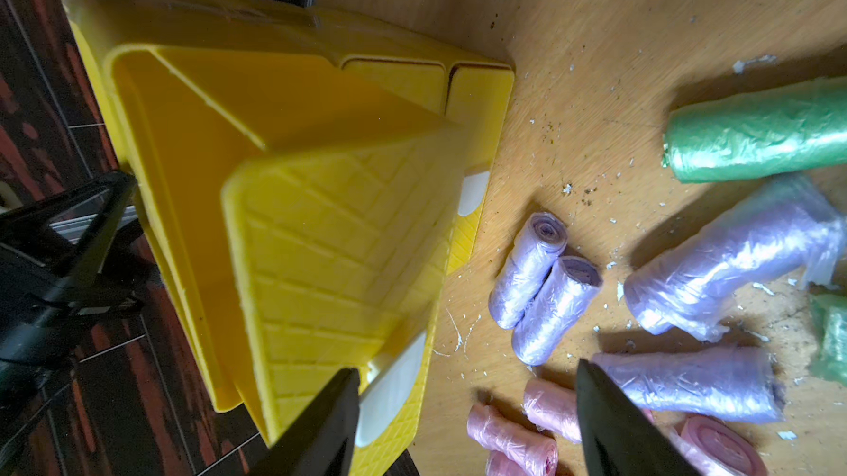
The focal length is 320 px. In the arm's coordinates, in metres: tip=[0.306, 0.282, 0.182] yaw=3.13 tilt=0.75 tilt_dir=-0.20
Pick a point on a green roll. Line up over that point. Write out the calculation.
Green roll: at (820, 122)
Where the gripper would land: (639, 214)
Offset right in the picture ≈ 0.067 m
Offset up in the picture ≈ 0.065 m
Picture right, in the arm's axes = (cos(yaw), sin(yaw)) = (cos(3.13), sin(3.13)) = (-1.000, 0.012)
Picture up, in the arm's axes = (-sin(yaw), cos(yaw)) = (-0.012, -1.000)
Move = offset right × picture right + offset up × picture up = 0.067 × (-1.000, 0.012) + 0.065 × (-0.012, -1.000) = (-0.068, -0.064) m
New position = tip + move = (0.306, 0.282) + (-0.068, -0.064) = (0.238, 0.218) m
Length of the move = √((-0.068)² + (-0.064)²) = 0.093 m
Lined up already (within 0.02 m)? 0.093 ≥ 0.02, so no
